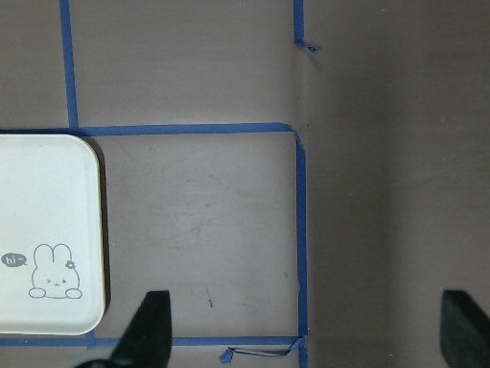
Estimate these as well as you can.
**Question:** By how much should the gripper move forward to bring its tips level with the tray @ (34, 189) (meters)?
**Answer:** Roughly 0.31 m.

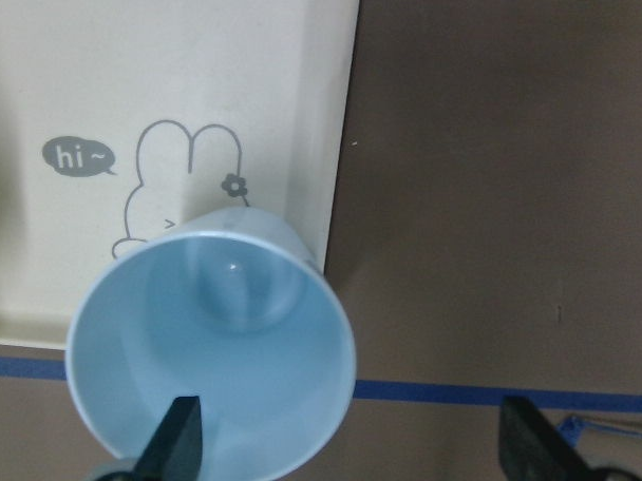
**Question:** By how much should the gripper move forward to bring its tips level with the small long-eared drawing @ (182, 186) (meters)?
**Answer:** Roughly 0.05 m.

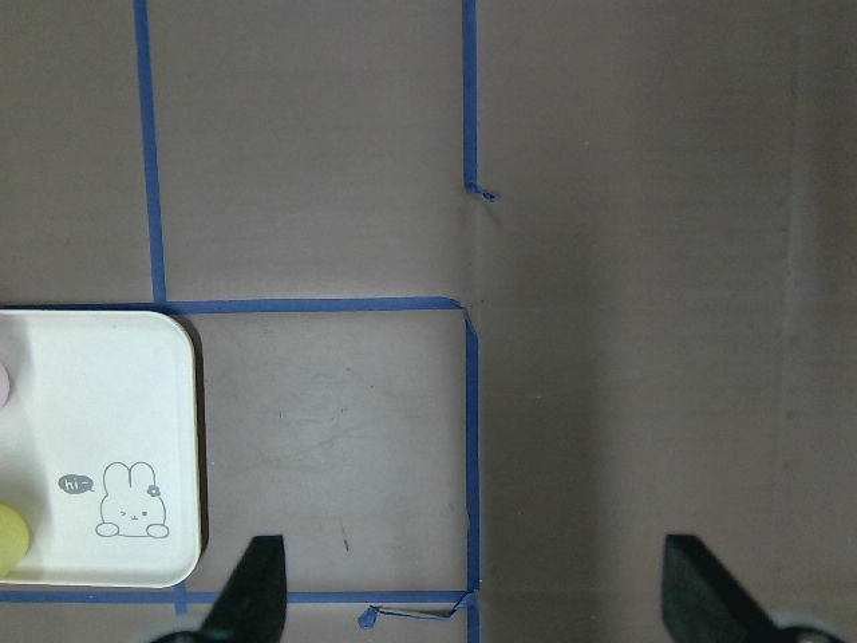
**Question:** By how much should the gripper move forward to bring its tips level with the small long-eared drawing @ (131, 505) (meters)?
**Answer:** Roughly 0.32 m.

